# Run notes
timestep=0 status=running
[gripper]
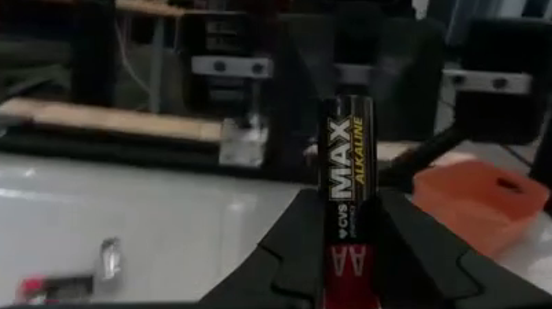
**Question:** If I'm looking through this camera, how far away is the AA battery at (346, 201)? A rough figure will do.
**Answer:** 4 in

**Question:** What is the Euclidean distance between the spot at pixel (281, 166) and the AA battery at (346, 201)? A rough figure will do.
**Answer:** 18 in

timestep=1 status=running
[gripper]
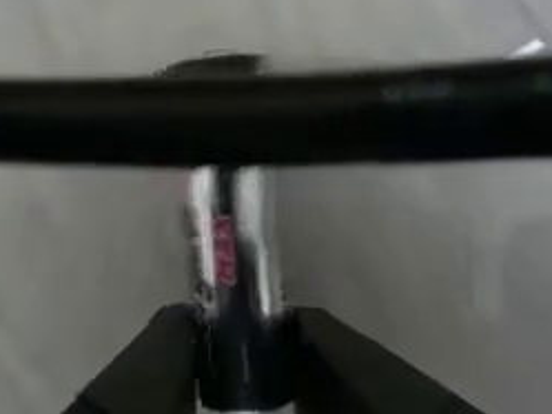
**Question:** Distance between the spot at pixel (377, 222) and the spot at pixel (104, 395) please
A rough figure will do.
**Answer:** 2 in

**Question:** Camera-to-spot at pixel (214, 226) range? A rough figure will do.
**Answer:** 4 in

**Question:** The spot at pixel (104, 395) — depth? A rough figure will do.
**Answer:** 3 in

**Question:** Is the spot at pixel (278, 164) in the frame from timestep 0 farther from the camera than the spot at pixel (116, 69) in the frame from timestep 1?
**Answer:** Yes

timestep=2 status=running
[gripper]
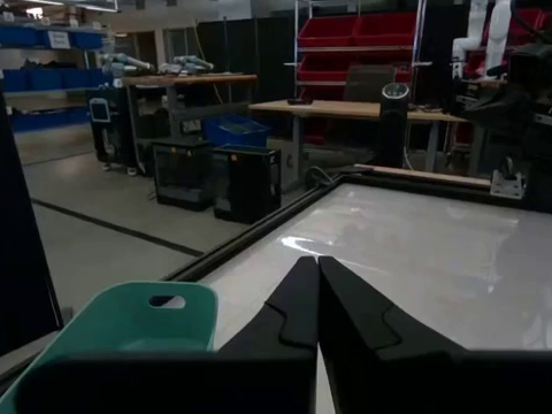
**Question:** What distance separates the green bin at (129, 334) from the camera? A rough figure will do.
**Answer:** 13 in

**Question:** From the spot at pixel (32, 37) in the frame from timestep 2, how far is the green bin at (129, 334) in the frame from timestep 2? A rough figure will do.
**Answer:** 221 in

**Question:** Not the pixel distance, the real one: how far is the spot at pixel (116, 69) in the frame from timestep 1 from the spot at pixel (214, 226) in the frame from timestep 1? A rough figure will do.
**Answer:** 1 in

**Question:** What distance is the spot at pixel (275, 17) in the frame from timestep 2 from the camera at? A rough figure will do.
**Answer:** 168 in

